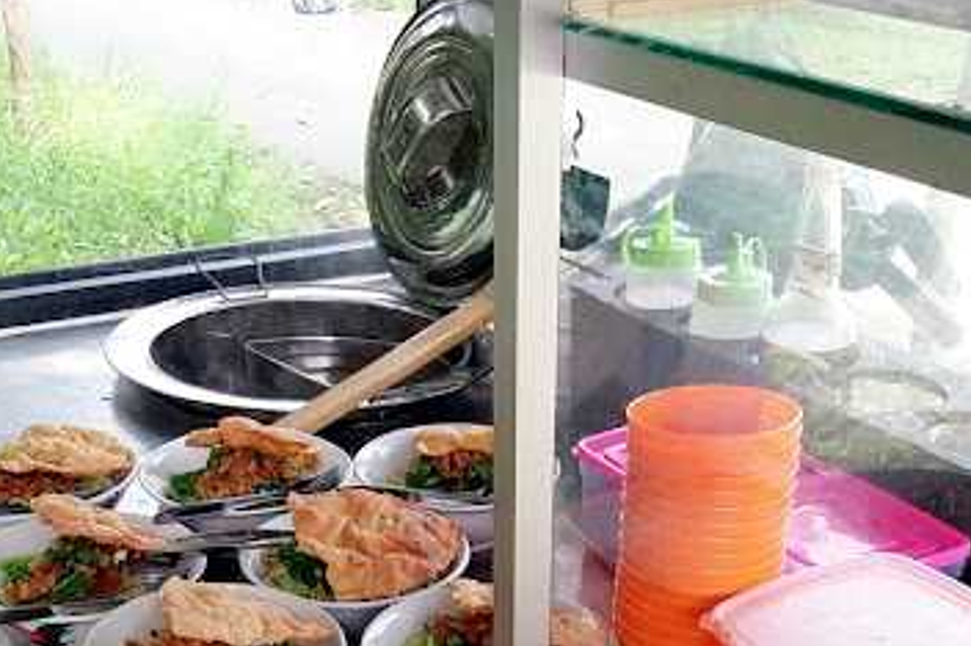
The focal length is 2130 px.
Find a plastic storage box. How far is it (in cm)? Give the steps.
Pixel: (815, 514)
Edges: (580, 481), (969, 542)
Span in the image = sqrt((969 - 580)**2 + (542 - 481)**2) = 394 px
True span ~ 23.5 cm
Depth = focal length * true span / span in the image = 2130 * 23.5 / 394 = 127.0 cm
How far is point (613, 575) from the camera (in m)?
1.26
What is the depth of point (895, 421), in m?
1.28
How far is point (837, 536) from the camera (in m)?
1.27
